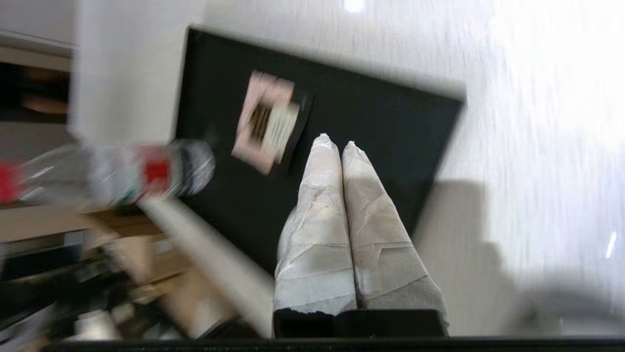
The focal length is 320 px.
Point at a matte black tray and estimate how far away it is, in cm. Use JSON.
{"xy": [381, 114], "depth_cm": 27.1}
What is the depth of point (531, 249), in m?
0.21
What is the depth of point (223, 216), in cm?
42.7
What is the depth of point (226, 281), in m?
0.43
